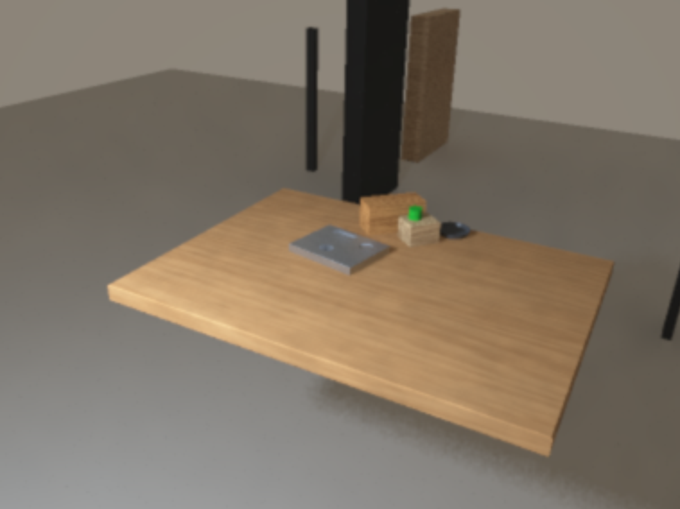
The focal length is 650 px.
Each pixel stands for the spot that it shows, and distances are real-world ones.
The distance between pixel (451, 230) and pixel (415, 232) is 0.112 m.
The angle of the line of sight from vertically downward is 63°.
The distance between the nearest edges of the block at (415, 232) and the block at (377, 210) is 0.015 m.
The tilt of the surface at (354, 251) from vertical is 88°.
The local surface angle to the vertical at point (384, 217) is 0°.
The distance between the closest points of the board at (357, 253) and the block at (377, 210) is 0.034 m.
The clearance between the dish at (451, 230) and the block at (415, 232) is 0.015 m.
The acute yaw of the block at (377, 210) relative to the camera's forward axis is 71°.
